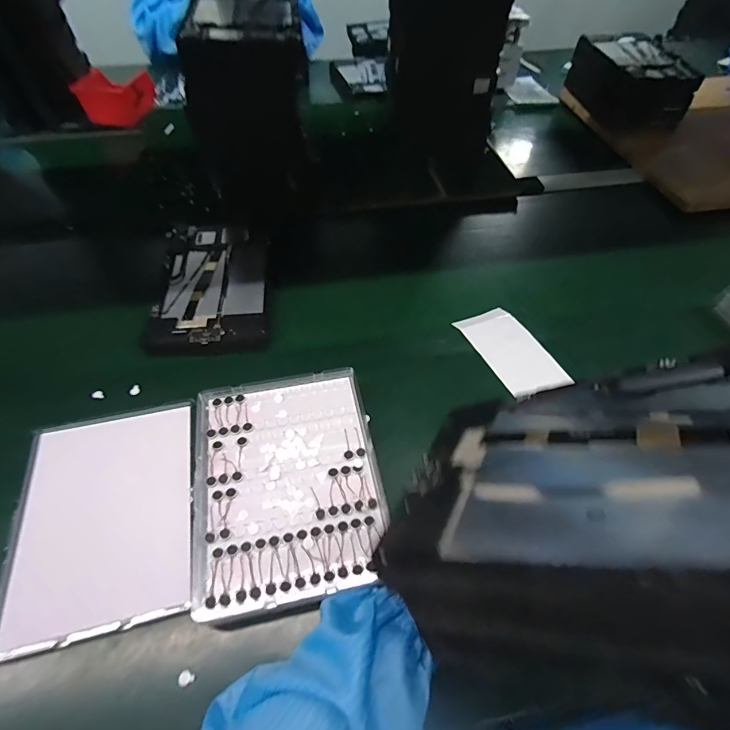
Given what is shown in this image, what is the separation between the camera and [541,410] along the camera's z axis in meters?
0.28

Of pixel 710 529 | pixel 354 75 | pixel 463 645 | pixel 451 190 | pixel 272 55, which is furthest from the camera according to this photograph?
pixel 354 75

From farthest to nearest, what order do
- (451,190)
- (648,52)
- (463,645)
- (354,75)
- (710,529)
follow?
1. (354,75)
2. (648,52)
3. (451,190)
4. (463,645)
5. (710,529)

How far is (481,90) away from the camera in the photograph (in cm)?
67.6

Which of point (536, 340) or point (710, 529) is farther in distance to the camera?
point (536, 340)

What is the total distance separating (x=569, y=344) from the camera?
21.70 inches

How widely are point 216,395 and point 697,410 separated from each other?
1.318ft

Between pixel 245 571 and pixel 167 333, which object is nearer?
pixel 245 571

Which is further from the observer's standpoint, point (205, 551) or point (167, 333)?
point (167, 333)

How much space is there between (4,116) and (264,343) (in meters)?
0.83

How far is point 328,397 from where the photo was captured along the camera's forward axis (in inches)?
17.61

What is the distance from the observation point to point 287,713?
28.4 cm

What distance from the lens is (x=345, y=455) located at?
40.7 cm

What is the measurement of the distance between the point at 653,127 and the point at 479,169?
434 millimetres

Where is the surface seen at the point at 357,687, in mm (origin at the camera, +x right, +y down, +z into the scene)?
(-5, 210, 270)

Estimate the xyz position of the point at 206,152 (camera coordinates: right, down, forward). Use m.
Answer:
(-0.230, -0.308, 0.602)

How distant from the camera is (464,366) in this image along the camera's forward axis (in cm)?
52.2

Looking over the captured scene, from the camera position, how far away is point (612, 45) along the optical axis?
87.0cm

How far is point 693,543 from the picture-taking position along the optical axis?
151 mm

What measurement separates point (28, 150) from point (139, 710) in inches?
41.53

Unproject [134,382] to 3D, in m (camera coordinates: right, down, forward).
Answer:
(-0.276, 0.021, 0.496)

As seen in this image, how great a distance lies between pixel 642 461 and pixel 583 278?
0.52 meters

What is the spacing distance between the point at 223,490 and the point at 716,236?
0.87 meters
